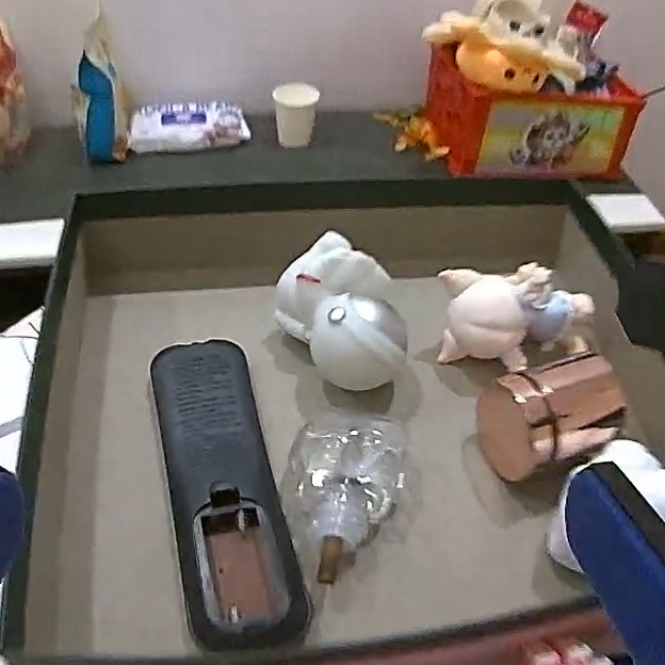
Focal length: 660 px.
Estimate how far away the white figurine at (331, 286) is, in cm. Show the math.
Real span ≈ 5.4 cm
Endpoints: (284, 331), (366, 255)
Apparent span = √((366 − 284)² + (331 − 255)²) = 112 px
Depth = focal length × real span / apparent span = 660 × 5.4 / 112 = 31.8 cm
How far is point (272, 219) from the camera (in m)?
0.348
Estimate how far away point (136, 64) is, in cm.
107.3
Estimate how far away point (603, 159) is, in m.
1.021
